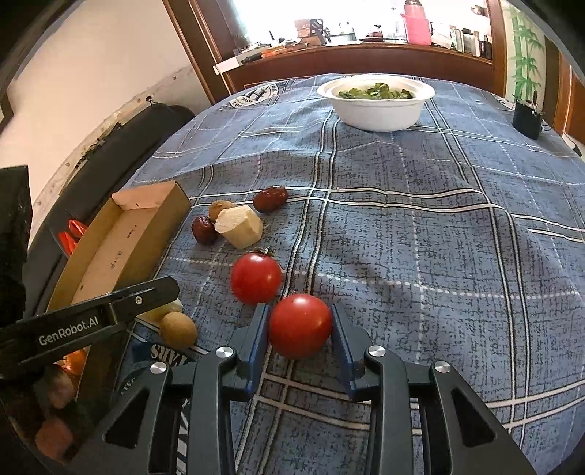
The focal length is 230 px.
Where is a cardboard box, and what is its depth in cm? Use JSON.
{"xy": [119, 253], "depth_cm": 23.1}
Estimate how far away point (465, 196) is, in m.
0.141
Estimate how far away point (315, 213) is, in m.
0.178
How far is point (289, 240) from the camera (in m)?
0.170
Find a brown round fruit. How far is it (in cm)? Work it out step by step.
Pixel: (271, 198)
Edge pixels: (265, 188), (275, 209)
Span in pixels = √((275 − 265)² + (209 − 188)²) = 23 px
Physical span ≈ 2.0 cm
Distance = focal length × physical span ÷ span in pixels = 230 × 2.0 ÷ 23 = 20.0 cm
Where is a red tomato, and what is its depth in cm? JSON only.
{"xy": [299, 325], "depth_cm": 10.2}
